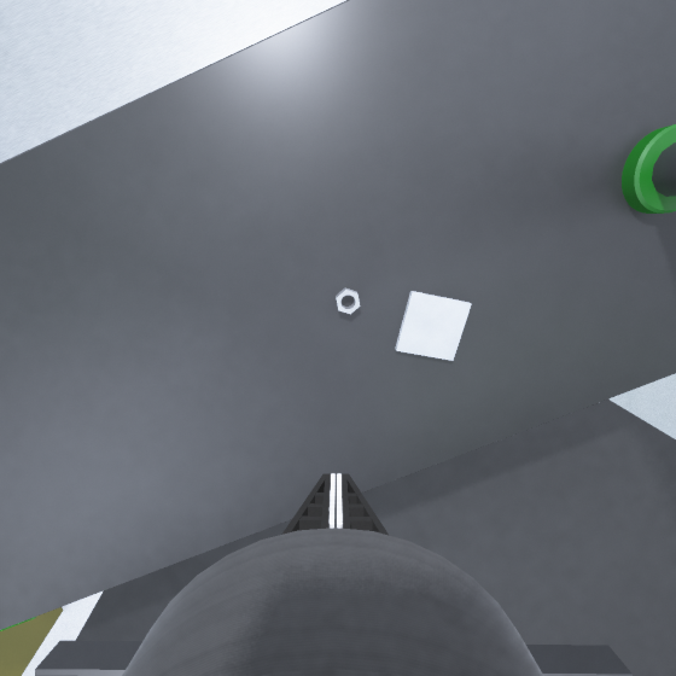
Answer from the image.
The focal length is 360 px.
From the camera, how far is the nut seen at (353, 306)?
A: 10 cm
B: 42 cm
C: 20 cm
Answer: B
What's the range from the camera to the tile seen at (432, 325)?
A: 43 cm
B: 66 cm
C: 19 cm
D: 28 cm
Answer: A
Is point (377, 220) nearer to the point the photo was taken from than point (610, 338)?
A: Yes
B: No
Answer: A
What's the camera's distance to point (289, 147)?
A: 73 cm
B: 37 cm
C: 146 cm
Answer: B
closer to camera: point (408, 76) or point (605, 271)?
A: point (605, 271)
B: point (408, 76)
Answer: B
